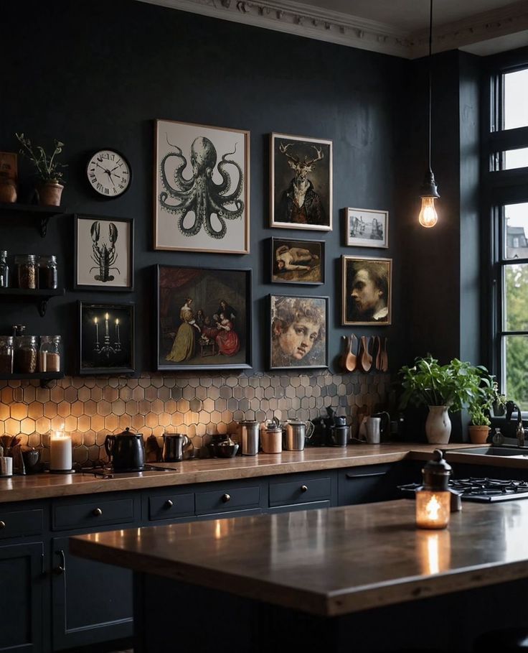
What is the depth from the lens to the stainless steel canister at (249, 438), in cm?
607.0
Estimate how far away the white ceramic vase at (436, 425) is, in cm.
661.7
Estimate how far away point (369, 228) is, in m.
6.922
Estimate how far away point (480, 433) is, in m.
6.668
